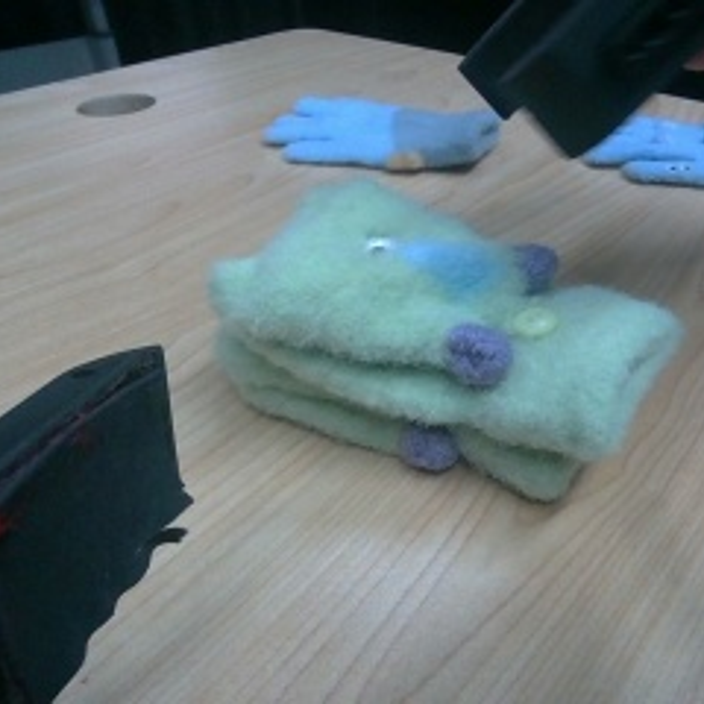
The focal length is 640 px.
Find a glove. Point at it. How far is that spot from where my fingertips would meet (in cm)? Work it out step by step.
Where the fingertips would meet: pixel (479, 394), depth: about 11.4 cm
Glove: pixel (341, 130), depth: about 35.1 cm
Ahead = object depth - fingertip depth = 35.1 - 11.4 = 23.7 cm
Right of the fingertips: about -5.6 cm
Down from the fingertips: about -13.0 cm
Straight-line distance = sqrt(ahead^2 + right^2 + down^2) = sqrt(23.7^2 + (-5.6)^2 + (-13.0)^2) = 27.6 cm
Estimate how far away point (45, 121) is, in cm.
40.0
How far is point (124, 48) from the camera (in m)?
1.509
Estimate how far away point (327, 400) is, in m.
0.174
